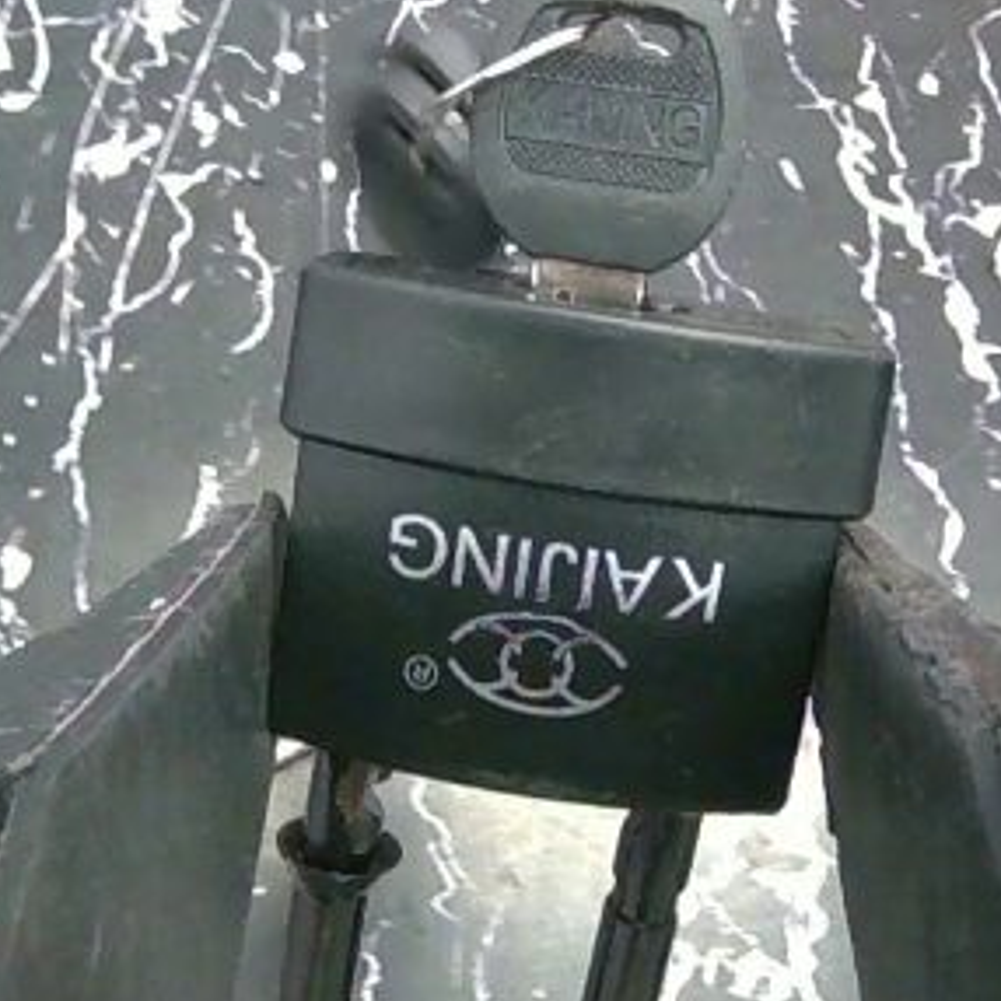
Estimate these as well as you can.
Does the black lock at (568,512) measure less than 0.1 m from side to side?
yes
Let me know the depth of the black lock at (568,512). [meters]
The range from the camera to the black lock at (568,512) is 0.13 m.
